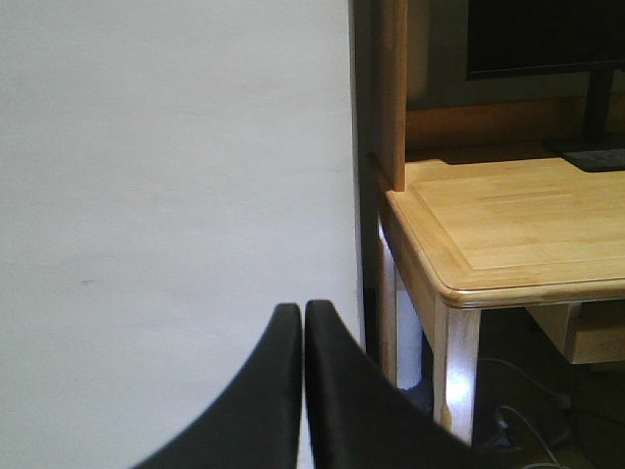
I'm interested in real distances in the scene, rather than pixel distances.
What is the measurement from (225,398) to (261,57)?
68.3cm

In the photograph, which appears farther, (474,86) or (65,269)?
(474,86)

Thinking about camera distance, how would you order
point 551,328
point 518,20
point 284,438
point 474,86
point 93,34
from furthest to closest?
1. point 474,86
2. point 518,20
3. point 93,34
4. point 551,328
5. point 284,438

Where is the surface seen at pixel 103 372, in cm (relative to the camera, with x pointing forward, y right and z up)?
(92.2, -37.5, -24.8)

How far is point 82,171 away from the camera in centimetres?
76.1

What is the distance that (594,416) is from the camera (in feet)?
4.294

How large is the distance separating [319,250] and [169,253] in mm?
245

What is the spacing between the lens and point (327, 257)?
2.757 ft

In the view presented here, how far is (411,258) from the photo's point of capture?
2.183 feet

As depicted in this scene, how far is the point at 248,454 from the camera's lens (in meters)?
0.064

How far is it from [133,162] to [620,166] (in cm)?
76.0

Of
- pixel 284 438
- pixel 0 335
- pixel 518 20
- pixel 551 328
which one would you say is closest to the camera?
pixel 284 438

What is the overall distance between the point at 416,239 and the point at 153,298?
0.464m

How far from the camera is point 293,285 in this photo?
0.862 metres

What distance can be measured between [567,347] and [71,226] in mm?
712

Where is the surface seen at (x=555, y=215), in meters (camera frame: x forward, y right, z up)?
(0.677, 0.318, 0.025)

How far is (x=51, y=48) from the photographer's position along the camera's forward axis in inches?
26.93

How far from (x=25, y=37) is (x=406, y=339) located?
3.099 ft

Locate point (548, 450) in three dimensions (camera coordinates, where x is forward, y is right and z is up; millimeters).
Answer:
(1231, 548, -501)

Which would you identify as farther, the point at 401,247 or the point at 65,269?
the point at 65,269

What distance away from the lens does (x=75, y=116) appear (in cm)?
72.5

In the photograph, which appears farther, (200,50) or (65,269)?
(65,269)

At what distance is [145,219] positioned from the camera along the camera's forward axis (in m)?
0.798
